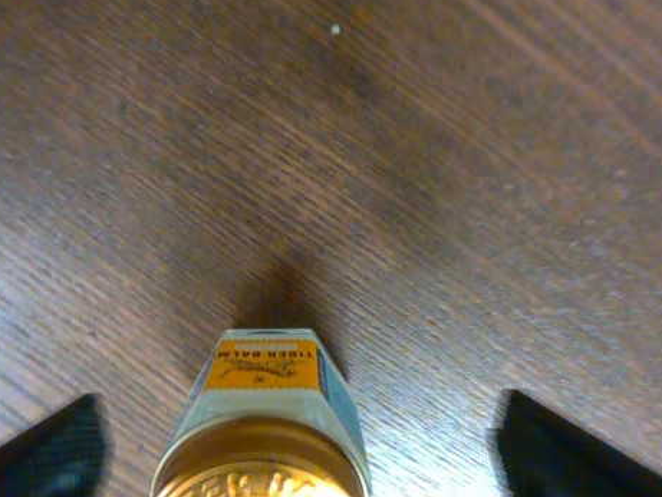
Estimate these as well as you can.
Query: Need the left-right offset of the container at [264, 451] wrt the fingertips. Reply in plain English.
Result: 6 mm to the left, roughly.
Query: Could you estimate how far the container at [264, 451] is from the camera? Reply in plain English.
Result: Roughly 75 mm from the viewpoint.
